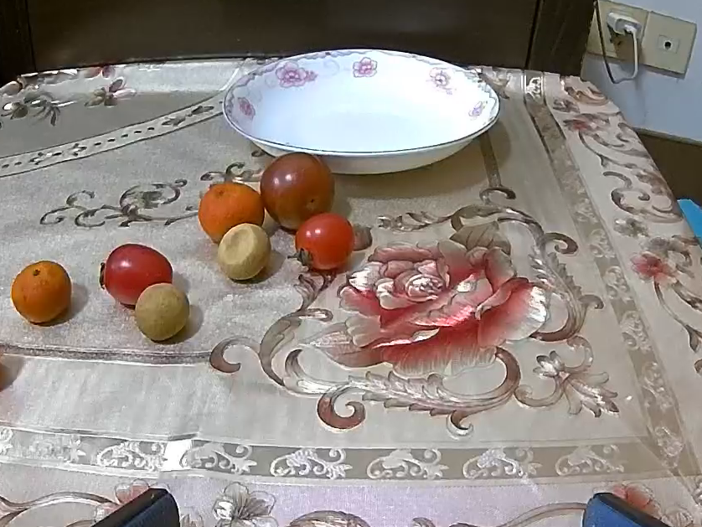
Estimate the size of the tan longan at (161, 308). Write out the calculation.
Real span: about 2.7 cm
Opposite edges: (161, 283), (161, 342)
Span in the image = 342 - 283 = 59 px
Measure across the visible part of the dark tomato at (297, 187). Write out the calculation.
Real span: about 4.0 cm
Opposite edges: (265, 207), (329, 169)
Span in the image = sqrt((329 - 265)^2 + (207 - 169)^2) = 74 px
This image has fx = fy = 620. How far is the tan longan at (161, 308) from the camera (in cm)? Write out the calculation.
Depth = focal length * real span / span in the image = 620 * 2.7 / 59 = 28.4 cm
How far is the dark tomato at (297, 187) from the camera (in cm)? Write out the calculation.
Depth = focal length * real span / span in the image = 620 * 4.0 / 74 = 33.5 cm
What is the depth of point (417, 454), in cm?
23.7
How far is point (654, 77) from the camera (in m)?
0.852
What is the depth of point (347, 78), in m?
0.452
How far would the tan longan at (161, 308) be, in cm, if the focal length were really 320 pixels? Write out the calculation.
Depth = focal length * real span / span in the image = 320 * 2.7 / 59 = 14.6 cm
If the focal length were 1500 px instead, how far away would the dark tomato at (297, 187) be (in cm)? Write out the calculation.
Depth = focal length * real span / span in the image = 1500 * 4.0 / 74 = 81.1 cm
